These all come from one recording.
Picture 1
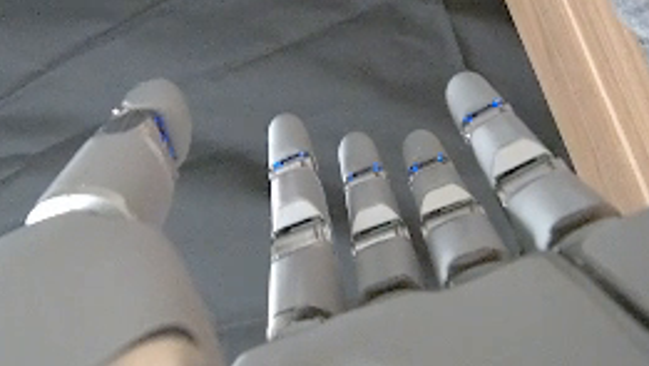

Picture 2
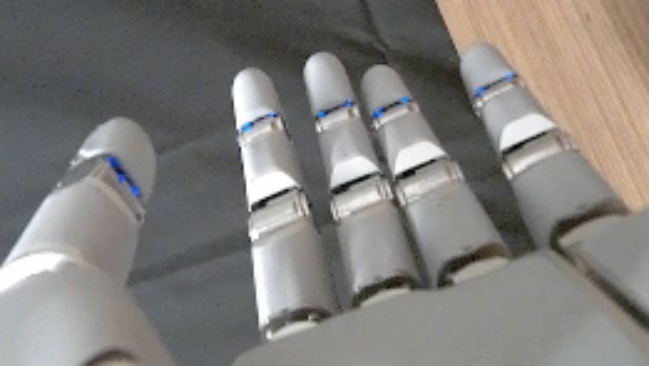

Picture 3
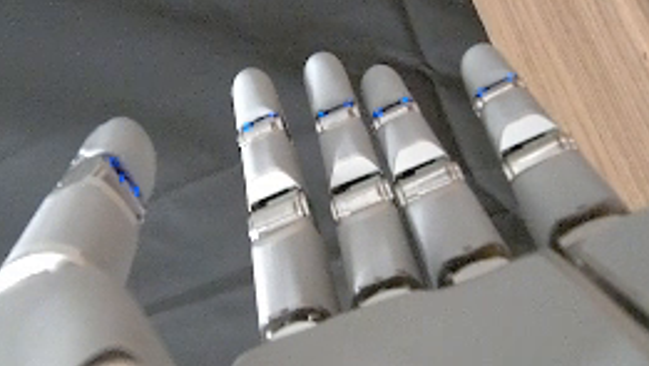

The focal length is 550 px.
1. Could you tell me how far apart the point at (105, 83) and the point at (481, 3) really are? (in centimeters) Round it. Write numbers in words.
thirty-four centimetres
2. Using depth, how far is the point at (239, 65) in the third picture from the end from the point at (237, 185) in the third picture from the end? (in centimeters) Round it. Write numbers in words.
thirteen centimetres
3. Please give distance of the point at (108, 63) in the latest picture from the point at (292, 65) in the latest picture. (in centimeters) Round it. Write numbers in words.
eighteen centimetres
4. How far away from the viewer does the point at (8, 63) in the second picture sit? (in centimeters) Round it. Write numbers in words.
forty-nine centimetres
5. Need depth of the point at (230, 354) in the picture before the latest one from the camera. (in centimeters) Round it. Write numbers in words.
forty-three centimetres
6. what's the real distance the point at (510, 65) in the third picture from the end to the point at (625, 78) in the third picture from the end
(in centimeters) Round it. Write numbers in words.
twenty-five centimetres
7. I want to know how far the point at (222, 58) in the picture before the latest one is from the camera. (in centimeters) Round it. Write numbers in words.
forty-seven centimetres
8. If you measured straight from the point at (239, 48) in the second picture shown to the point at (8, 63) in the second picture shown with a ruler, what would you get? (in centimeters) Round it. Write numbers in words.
twenty-two centimetres
